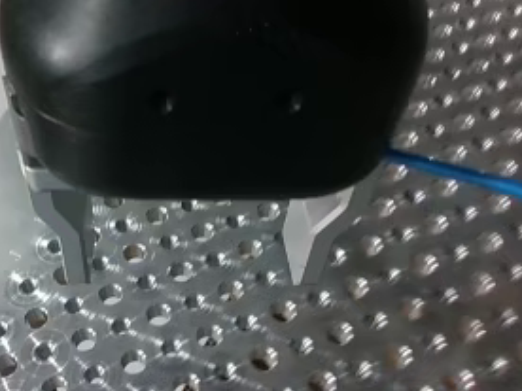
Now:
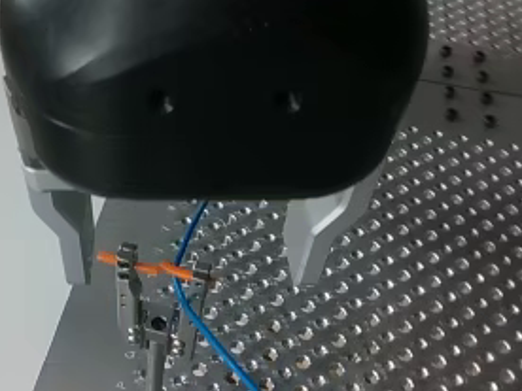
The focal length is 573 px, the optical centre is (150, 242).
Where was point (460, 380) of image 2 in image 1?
out of view
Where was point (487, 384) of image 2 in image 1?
out of view
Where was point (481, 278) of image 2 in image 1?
out of view
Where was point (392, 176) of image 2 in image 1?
out of view
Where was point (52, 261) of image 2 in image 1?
out of view
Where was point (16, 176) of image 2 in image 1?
out of view
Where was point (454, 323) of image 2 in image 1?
out of view
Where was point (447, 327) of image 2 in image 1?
out of view
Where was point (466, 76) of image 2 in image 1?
out of view
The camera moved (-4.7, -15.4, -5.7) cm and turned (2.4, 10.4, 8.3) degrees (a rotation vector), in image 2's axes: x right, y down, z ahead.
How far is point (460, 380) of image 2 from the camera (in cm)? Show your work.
In image 1: out of view, so can't triangulate
Depth ≈ 34.4 cm
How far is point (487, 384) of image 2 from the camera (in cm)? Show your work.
In image 1: out of view, so can't triangulate
Depth ≈ 34.3 cm
